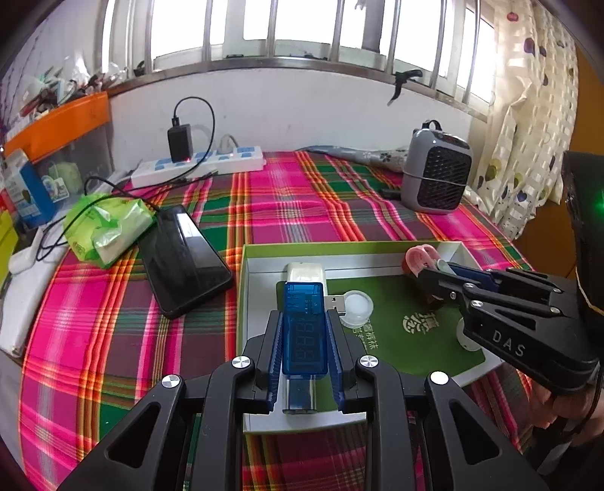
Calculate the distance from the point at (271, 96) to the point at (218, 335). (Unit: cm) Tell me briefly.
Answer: Roughly 47.0 centimetres.
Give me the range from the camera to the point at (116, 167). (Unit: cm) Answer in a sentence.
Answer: It's 41.8 centimetres away.
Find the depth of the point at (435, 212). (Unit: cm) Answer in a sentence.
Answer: Its depth is about 32.6 centimetres.
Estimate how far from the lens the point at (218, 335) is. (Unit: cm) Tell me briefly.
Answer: About 16.8 centimetres from the camera.
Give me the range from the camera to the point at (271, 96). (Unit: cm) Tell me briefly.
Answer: Roughly 40.8 centimetres from the viewpoint.
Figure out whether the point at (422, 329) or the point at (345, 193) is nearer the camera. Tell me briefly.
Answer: The point at (422, 329), I think.
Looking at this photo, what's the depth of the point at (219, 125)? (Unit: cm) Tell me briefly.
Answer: Approximately 42.9 centimetres.
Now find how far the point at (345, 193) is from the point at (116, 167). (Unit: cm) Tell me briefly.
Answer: Somewhere around 55.7 centimetres.
